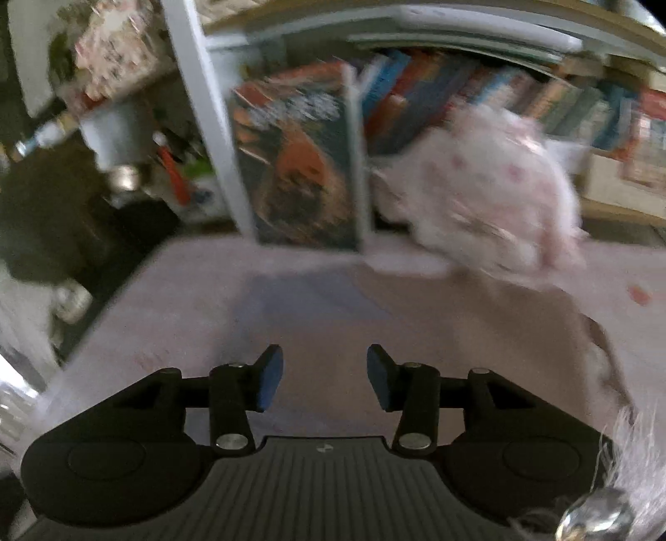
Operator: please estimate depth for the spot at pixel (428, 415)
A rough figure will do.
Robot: The spot at pixel (428, 415) is at a depth of 7 cm.
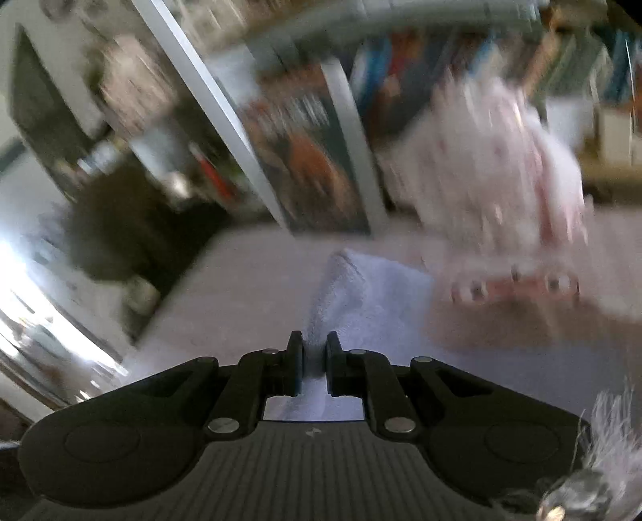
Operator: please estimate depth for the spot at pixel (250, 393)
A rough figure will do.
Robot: The spot at pixel (250, 393) is at a depth of 7 cm.
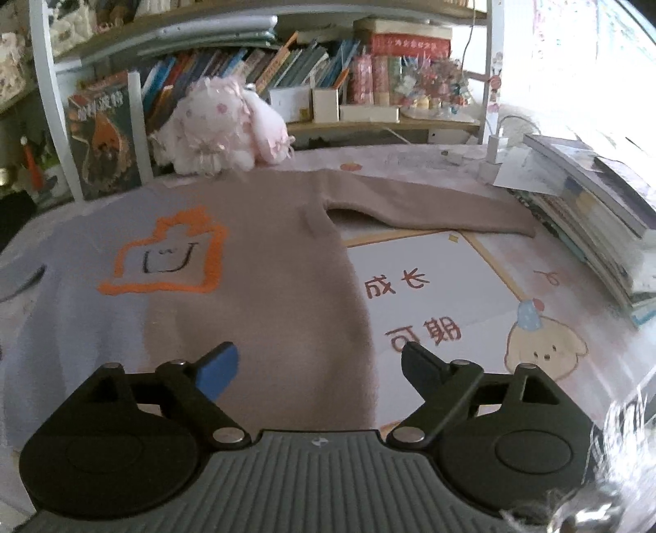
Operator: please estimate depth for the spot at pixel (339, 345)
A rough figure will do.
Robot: The spot at pixel (339, 345) is at a depth of 22 cm.
